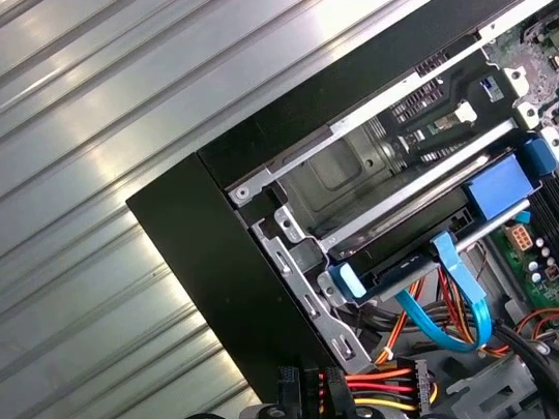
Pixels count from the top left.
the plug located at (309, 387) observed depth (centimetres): 14.4
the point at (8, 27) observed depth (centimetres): 33.9
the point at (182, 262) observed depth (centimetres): 16.9
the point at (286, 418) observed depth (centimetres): 10.5
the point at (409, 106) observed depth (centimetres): 28.9
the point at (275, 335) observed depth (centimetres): 17.0
